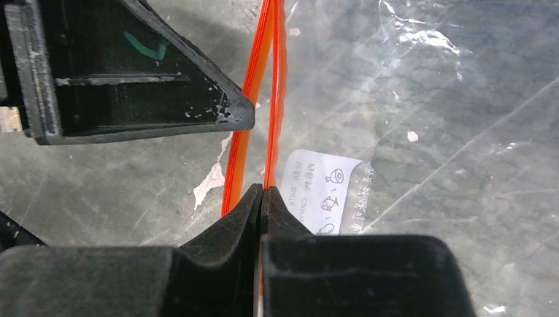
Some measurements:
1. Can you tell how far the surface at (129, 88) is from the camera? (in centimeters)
around 13 cm
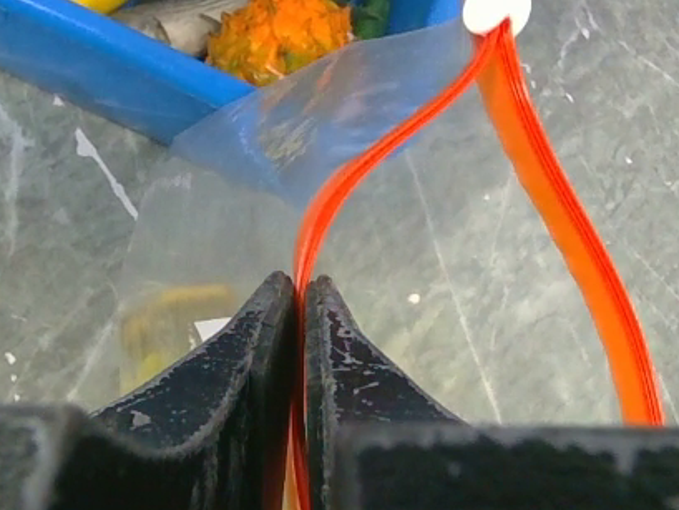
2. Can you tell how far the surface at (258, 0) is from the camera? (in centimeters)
around 40 cm
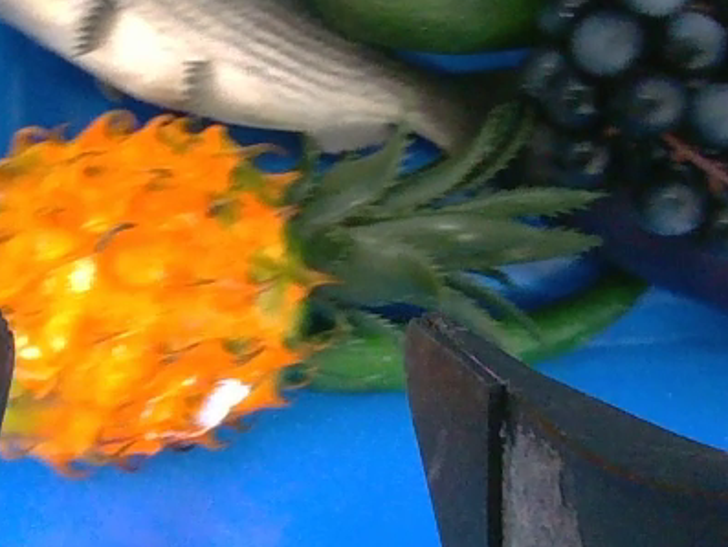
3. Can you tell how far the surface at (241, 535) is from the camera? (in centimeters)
around 21 cm
